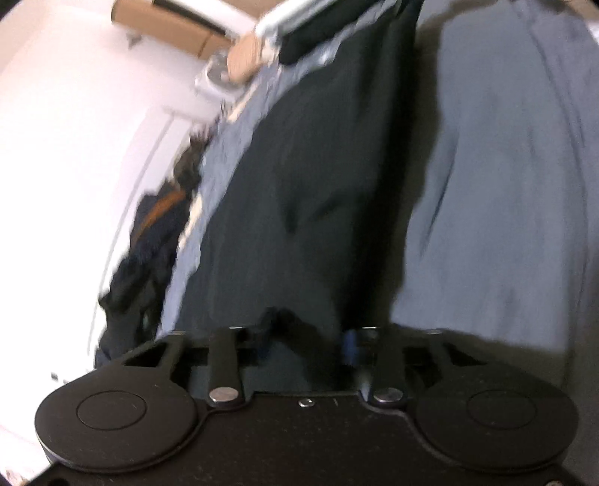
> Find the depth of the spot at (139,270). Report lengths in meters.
0.765
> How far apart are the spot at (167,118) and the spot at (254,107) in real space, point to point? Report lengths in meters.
1.358
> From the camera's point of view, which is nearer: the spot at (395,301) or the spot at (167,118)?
spot at (395,301)
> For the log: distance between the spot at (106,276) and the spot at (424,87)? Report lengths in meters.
1.827
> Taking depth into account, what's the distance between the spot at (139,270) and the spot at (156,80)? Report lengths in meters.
1.625
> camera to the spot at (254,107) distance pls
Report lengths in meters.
0.636
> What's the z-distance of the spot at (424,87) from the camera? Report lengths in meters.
0.152
